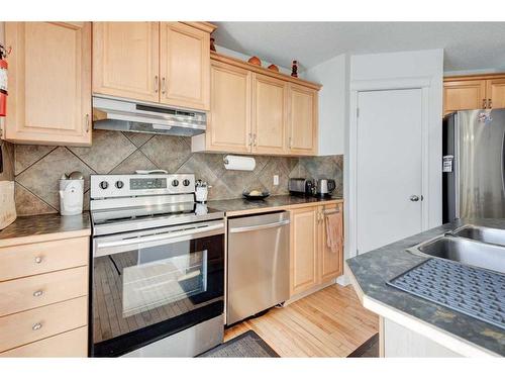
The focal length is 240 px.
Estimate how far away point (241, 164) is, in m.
2.29
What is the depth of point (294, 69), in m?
2.65
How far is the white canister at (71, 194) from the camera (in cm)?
152.6
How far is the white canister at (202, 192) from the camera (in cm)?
210.4
